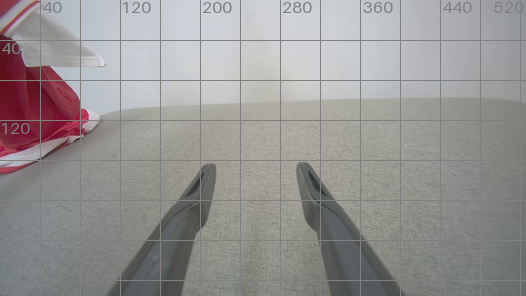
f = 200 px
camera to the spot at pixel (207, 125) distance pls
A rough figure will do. Approximately 0.36 m.
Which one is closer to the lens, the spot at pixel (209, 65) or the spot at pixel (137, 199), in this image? The spot at pixel (137, 199).
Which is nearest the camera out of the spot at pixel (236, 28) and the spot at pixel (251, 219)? The spot at pixel (251, 219).
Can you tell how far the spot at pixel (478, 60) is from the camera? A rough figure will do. Approximately 0.46 m.
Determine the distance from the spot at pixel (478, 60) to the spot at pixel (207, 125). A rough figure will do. Approximately 0.67 m.
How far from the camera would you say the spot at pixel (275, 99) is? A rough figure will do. Approximately 0.64 m.
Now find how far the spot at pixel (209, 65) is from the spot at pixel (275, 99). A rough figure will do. Approximately 0.23 m.
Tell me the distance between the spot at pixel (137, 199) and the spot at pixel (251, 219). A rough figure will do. Approximately 0.15 m.
